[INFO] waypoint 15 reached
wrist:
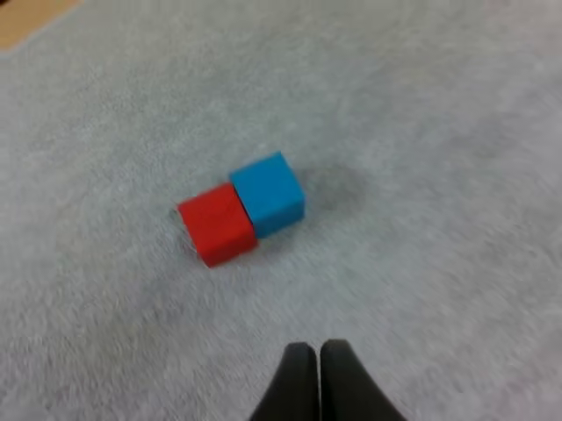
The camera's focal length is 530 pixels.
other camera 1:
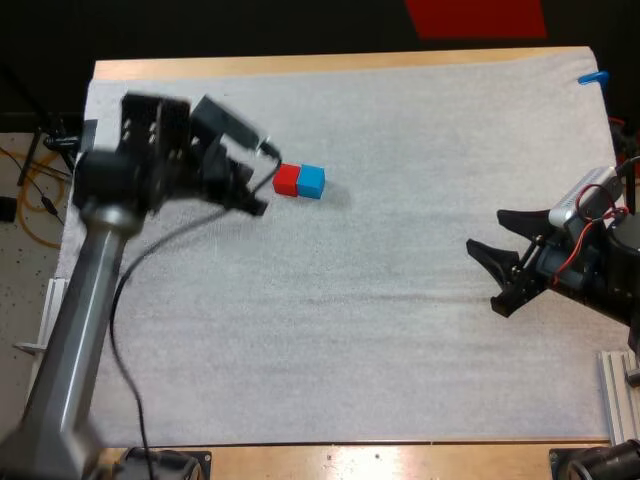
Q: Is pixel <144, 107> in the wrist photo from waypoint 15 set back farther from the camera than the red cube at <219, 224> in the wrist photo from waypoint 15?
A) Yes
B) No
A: A)
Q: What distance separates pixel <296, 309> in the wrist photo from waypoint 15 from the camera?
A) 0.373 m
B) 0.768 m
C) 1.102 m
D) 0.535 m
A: A)
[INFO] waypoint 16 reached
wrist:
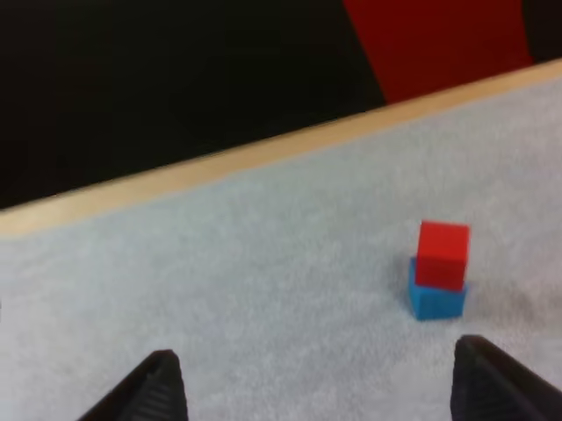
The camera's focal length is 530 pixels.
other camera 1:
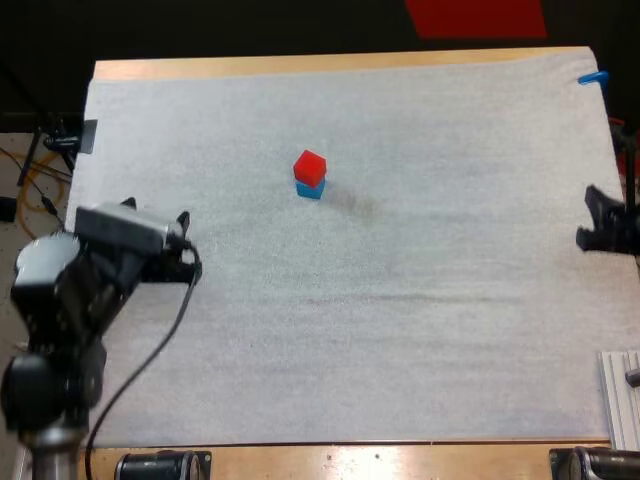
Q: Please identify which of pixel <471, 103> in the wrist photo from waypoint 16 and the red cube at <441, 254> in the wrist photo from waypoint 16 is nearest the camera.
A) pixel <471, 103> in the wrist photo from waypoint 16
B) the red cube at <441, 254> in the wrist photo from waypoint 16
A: B)
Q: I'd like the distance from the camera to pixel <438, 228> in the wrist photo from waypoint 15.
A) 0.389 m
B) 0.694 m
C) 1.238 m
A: A)
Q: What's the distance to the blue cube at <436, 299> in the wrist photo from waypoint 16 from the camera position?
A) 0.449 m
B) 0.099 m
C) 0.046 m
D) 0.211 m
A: A)
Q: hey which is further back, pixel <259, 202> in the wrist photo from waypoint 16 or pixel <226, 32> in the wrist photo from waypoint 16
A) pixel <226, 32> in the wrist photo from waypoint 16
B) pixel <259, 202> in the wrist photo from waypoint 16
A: A)
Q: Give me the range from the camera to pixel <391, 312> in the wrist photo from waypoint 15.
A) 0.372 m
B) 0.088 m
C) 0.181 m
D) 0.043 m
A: A)
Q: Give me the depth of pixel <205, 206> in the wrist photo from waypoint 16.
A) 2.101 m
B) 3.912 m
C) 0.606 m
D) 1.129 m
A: C)
